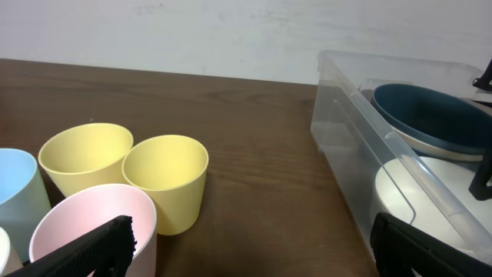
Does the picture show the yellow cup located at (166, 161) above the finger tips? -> Yes.
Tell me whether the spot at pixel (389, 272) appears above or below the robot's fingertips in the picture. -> Below.
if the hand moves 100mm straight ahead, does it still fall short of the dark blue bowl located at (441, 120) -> Yes.
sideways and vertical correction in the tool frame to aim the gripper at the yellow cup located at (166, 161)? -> 89mm left and 71mm down.
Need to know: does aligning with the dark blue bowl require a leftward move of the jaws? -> No.
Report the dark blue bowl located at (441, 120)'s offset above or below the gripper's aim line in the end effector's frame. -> 75mm down.
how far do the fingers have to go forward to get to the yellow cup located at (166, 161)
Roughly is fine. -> 164mm.
